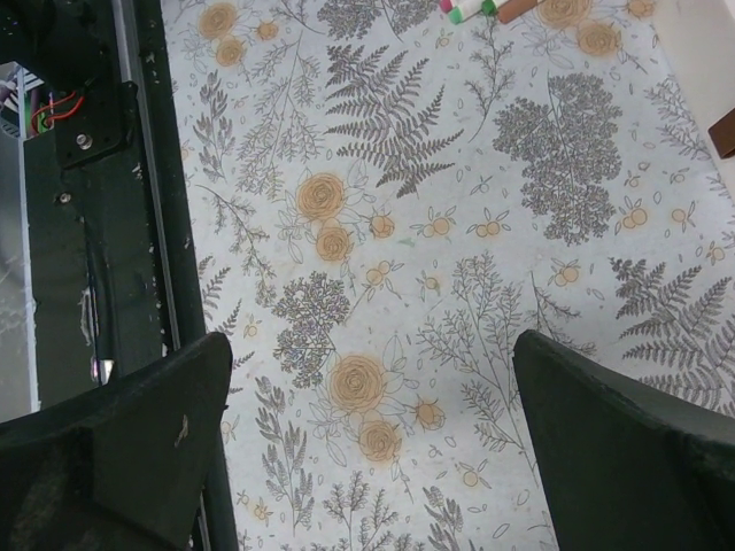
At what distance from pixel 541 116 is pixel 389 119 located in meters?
0.114

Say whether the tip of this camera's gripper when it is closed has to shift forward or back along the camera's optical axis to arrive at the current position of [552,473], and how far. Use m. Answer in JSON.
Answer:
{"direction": "back", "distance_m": 0.032}

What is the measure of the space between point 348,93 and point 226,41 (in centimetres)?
13.7

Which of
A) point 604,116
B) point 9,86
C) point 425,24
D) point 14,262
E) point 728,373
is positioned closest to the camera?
point 728,373

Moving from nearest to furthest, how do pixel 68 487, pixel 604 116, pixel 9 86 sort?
pixel 68 487, pixel 604 116, pixel 9 86

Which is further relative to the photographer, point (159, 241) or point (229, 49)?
point (229, 49)

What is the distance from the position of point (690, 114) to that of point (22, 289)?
0.552 meters

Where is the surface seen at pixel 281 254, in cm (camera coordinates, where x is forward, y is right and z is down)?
(38.8, -6.6, -1.6)

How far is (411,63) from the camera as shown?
401 millimetres

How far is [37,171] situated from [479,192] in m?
0.408

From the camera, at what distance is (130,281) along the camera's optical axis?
41.5 centimetres

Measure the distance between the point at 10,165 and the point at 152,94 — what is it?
158 millimetres

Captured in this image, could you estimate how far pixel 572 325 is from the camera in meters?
0.323

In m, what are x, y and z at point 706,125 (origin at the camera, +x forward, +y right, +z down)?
(0.322, 0.224, -0.099)

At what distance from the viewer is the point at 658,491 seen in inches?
2.88

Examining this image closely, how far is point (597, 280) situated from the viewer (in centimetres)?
32.6

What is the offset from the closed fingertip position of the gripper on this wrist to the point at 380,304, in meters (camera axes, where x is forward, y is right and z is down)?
(0.210, 0.008, 0.001)

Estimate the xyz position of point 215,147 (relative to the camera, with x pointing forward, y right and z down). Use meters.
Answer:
(0.429, -0.131, -0.110)

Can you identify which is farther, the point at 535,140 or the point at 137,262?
the point at 137,262

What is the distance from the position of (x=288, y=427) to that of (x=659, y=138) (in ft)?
1.078

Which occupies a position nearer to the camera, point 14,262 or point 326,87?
point 326,87

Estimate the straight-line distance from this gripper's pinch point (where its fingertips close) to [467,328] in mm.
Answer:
203

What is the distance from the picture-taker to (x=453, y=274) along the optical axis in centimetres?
35.1

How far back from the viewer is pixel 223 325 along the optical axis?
38.6 centimetres

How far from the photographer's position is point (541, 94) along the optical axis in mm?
367

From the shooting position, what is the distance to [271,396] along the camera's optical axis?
1.188 feet

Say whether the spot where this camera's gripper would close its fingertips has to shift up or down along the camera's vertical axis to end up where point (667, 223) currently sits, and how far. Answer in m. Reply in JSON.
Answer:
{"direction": "up", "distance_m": 0.055}
